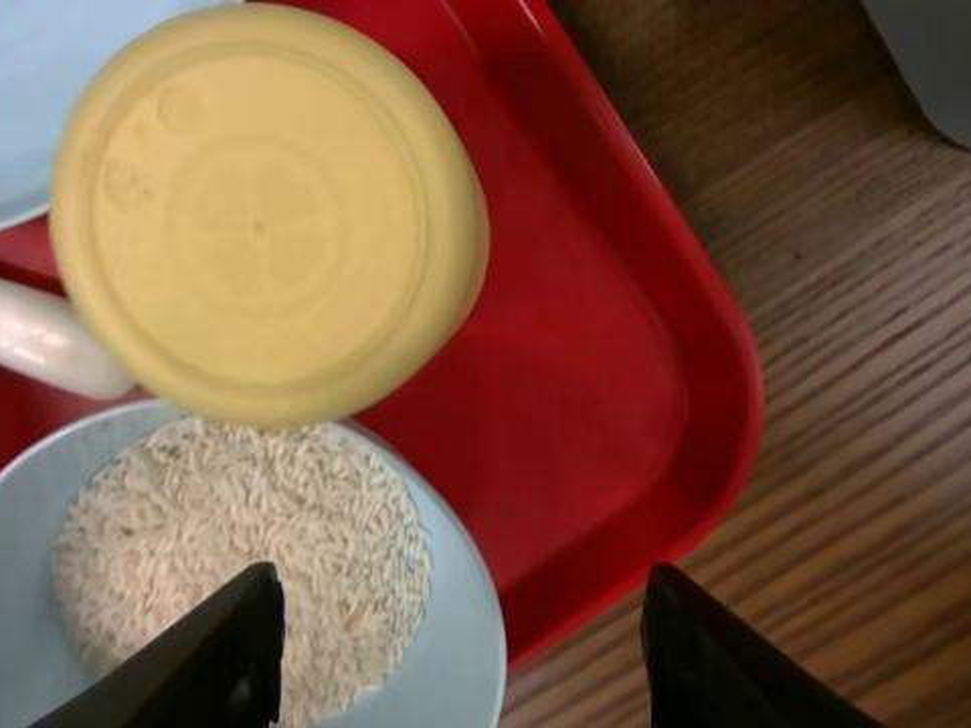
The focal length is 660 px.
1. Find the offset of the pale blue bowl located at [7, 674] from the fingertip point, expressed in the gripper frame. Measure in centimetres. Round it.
10 cm left / 5 cm down / 3 cm forward
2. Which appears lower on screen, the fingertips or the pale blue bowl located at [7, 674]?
the pale blue bowl located at [7, 674]
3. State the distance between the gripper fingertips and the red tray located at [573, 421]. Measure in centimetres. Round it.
approximately 9 cm
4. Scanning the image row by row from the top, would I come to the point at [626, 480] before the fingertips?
yes
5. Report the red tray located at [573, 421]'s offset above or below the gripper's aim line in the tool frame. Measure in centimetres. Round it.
2 cm down
